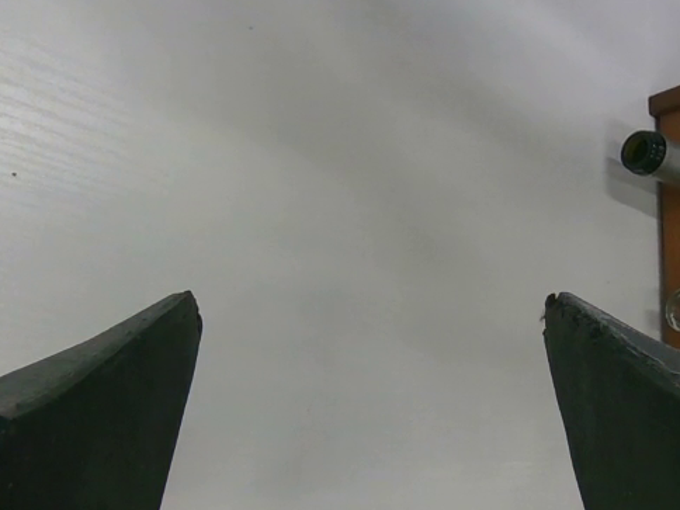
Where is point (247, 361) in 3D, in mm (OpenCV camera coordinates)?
(-37, 43, 252)

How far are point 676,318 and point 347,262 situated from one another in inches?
9.35

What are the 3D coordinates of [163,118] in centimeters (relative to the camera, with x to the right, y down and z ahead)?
(-7.1, -5.5, 24.8)

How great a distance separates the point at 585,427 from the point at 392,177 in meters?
0.200

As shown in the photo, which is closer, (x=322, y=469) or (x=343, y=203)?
(x=322, y=469)

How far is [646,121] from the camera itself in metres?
0.435

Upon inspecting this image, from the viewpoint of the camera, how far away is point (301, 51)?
28.6 centimetres

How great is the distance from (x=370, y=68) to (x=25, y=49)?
15.4 cm

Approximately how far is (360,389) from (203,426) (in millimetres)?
73

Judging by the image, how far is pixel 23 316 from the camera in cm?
21.3

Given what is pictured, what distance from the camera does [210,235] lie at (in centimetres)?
25.1

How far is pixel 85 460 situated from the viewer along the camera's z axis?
0.310 feet

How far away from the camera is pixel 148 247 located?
0.779 feet

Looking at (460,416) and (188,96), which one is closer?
(188,96)

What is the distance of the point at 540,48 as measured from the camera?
0.380m

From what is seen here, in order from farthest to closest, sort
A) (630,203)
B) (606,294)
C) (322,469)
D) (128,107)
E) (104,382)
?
(630,203) > (606,294) > (322,469) > (128,107) > (104,382)

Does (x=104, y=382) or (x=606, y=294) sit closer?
(x=104, y=382)

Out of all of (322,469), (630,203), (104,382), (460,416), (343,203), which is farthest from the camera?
(630,203)

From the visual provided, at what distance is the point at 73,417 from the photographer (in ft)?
0.299

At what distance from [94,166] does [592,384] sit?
0.191 m

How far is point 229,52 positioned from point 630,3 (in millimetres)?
340

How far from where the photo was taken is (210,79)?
0.260 meters

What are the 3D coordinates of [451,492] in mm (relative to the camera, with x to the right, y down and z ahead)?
(55, 116, 297)
